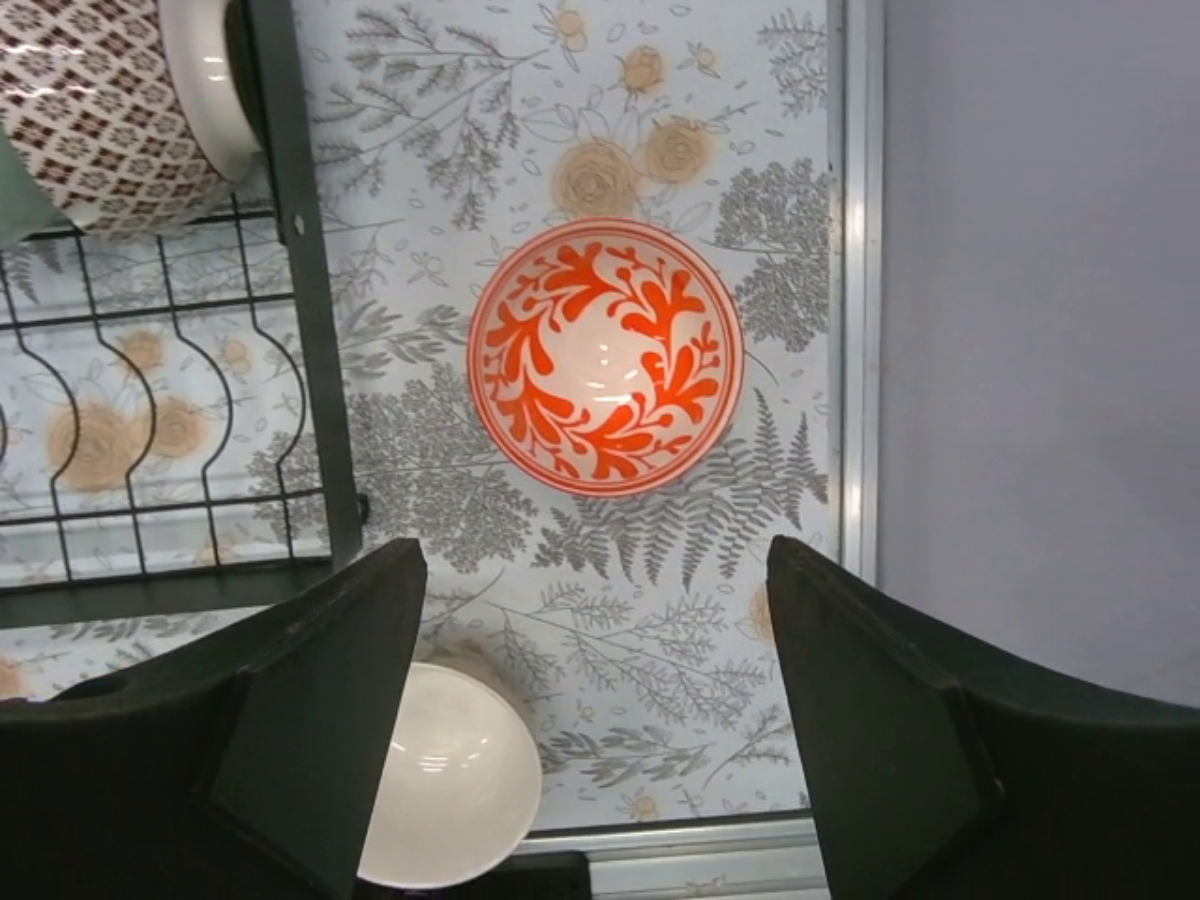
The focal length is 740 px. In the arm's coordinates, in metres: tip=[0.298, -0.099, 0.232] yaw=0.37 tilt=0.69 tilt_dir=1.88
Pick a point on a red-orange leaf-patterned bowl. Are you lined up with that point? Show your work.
Red-orange leaf-patterned bowl: pixel (606, 332)
Spot straight below the gripper: (578, 422)
Error right in the image ~ 0.013 m
Error up in the image ~ 0.041 m
Image right, in the arm's axes = (cos(yaw), sin(yaw)) = (cos(0.37), sin(0.37)) = (0.932, 0.362)
Image up, in the arm's axes = (-sin(yaw), cos(yaw)) = (-0.362, 0.932)
Move = error right * image right + error up * image up = 0.013 * (0.932, 0.362) + 0.041 * (-0.362, 0.932) = (-0.003, 0.043) m
Goal = tip + move = (0.298, -0.099) + (-0.003, 0.043) = (0.295, -0.056) m
Distance to move = sqrt((-0.003)**2 + 0.043**2) = 0.043 m
Lined up (within 0.02 m)? 0.043 >= 0.02, so no
